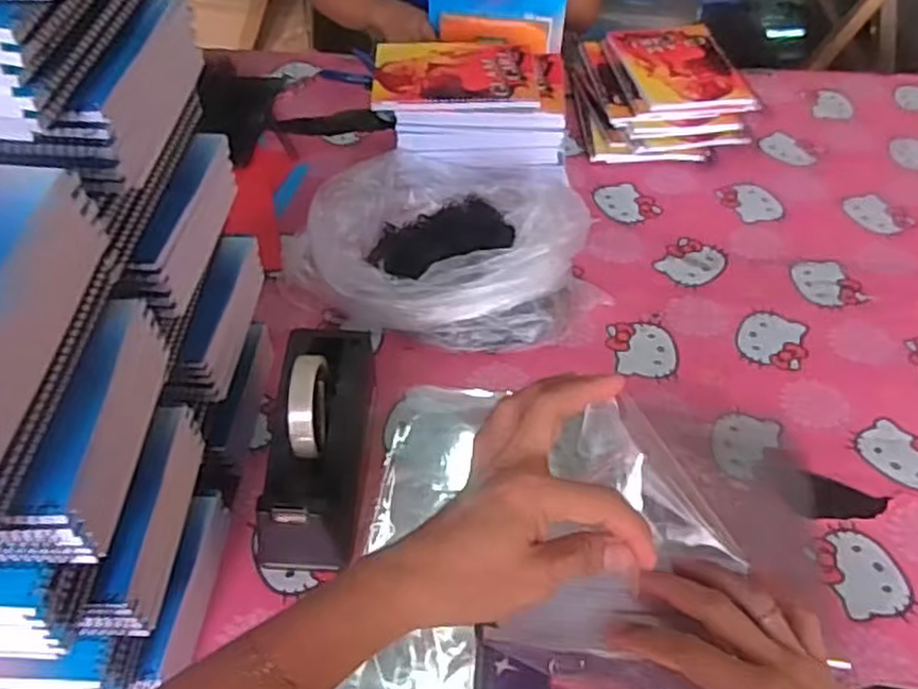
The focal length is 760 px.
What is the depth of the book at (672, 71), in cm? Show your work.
Edge pixels: (605, 39), (758, 105)
Actual size ≈ 23.1 cm
Size in pixels = sqrt((758 - 605)^2 + (105 - 39)^2) = 167 px
Distance from the camera = focal length * actual size / size in pixels = 760 * 23.1 / 167 = 105.1 cm
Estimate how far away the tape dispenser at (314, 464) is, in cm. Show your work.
Edge pixels: (330, 329), (301, 570)
Actual size ≈ 20.8 cm
Size in pixels = sqrt((330 - 301)^2 + (570 - 329)^2) = 243 px
Distance from the camera = focal length * actual size / size in pixels = 760 * 20.8 / 243 = 65.1 cm
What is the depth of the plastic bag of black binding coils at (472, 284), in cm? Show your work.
Edge pixels: (284, 257), (593, 293)
Actual size ≈ 34.7 cm
Size in pixels = sqrt((593 - 284)^2 + (293 - 257)^2) = 311 px
Distance from the camera = focal length * actual size / size in pixels = 760 * 34.7 / 311 = 84.8 cm
